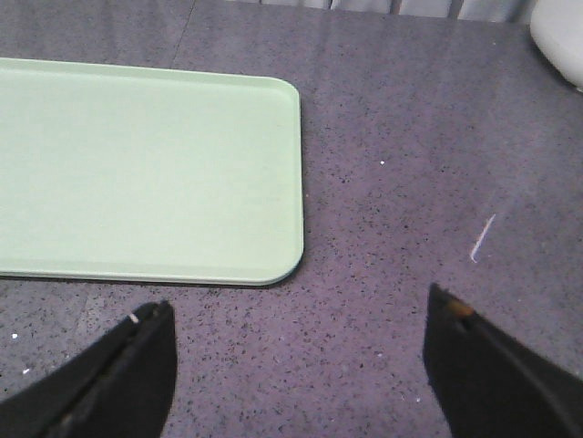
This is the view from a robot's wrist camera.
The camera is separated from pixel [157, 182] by 380 millimetres.
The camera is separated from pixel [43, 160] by 385 millimetres.
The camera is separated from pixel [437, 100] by 505 millimetres.
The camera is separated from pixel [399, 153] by 436 millimetres.
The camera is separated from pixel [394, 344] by 300 millimetres.
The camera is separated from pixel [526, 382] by 73 millimetres.
